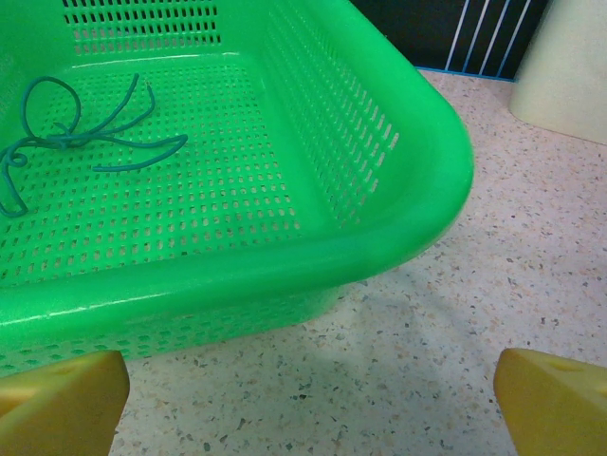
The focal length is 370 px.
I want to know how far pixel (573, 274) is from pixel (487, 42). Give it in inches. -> 11.1 inches.
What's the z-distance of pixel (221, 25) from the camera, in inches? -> 12.6 inches.
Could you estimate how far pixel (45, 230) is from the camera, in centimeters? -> 20.9 centimeters.
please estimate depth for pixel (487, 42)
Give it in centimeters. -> 38.3 centimeters.
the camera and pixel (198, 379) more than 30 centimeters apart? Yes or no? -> No.
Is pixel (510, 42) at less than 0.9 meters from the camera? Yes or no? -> Yes.
